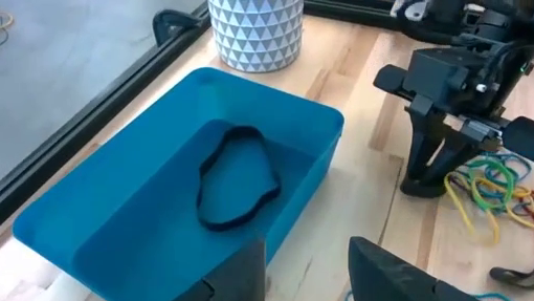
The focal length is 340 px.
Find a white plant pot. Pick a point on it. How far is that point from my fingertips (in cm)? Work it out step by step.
Where the fingertips would meet: pixel (308, 251), depth: about 11.0 cm
White plant pot: pixel (256, 33), depth: about 43.9 cm
Ahead = object depth - fingertip depth = 43.9 - 11.0 = 32.9 cm
Right of the fingertips: about -3.8 cm
Down from the fingertips: about -22.6 cm
Straight-line distance = sqrt(ahead^2 + right^2 + down^2) = sqrt(32.9^2 + (-3.8)^2 + (-22.6)^2) = 40.1 cm
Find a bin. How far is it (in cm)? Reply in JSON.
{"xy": [108, 211], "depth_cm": 34.3}
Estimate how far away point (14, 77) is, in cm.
200.4
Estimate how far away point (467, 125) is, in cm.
30.0
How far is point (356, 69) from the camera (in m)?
0.49
